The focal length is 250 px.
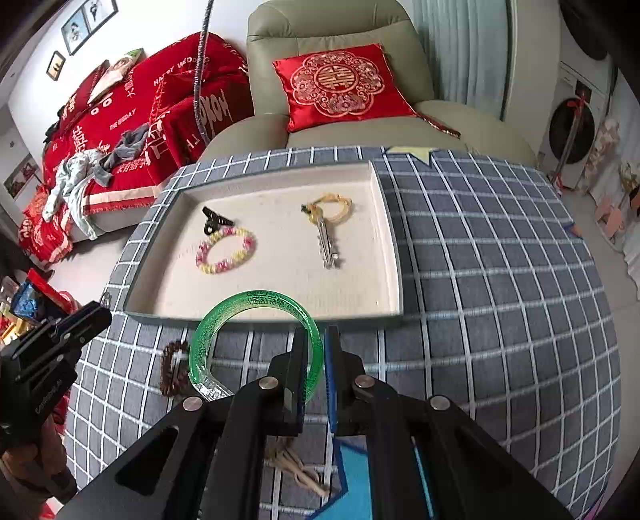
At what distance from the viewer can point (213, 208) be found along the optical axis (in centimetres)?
33.1

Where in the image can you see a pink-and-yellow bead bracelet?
(226, 250)

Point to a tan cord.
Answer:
[296,468]

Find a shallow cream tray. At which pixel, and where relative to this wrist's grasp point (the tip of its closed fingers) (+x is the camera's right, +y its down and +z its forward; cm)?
[384,224], offset (7.2, -8.7, 11.4)

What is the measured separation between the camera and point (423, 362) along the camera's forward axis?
180mm

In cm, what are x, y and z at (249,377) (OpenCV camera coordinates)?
(-5.5, 9.0, 19.6)

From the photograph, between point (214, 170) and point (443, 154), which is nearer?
point (443, 154)

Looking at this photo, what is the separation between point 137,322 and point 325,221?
0.868ft

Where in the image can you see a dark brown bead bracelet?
(172, 372)

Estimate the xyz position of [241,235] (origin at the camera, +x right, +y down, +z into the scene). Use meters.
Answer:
(-0.086, -0.045, 0.286)

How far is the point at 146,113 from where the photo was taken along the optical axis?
39.90 inches

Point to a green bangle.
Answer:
(248, 316)

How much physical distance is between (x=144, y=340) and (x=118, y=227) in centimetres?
132.8

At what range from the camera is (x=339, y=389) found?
0.237 ft

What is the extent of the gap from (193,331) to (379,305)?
0.616 ft

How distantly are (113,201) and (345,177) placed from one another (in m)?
1.193

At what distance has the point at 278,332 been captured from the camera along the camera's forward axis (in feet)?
0.695

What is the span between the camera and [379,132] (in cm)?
56.9

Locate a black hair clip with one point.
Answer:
[214, 222]

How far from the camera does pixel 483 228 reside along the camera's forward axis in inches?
9.57

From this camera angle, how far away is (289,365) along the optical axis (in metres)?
0.087

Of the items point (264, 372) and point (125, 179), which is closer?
point (264, 372)

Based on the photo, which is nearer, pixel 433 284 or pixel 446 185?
pixel 433 284
